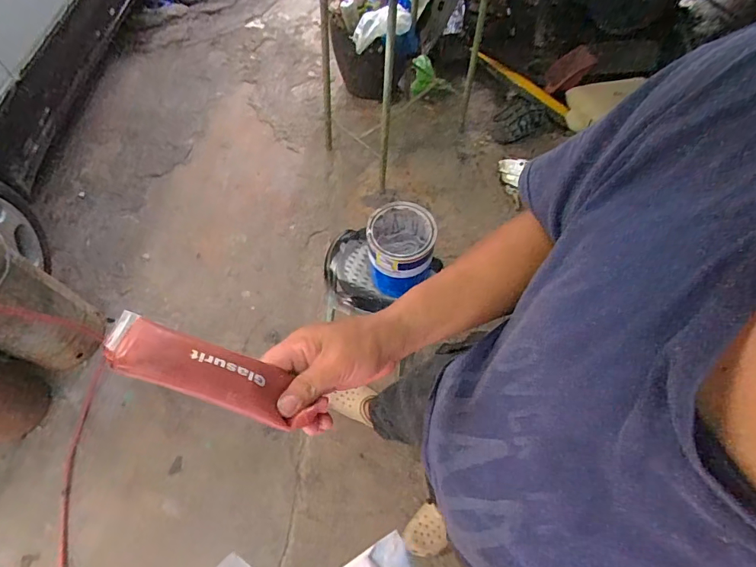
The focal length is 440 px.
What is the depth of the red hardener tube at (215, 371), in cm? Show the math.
Endpoints: (105, 335), (317, 415)
Actual span ≈ 17.1 cm
Span in pixels = √((317 - 105)² + (415 - 335)²) = 227 px
Depth = focal length × actual span / span in pixels = 440 × 17.1 / 227 = 33.1 cm
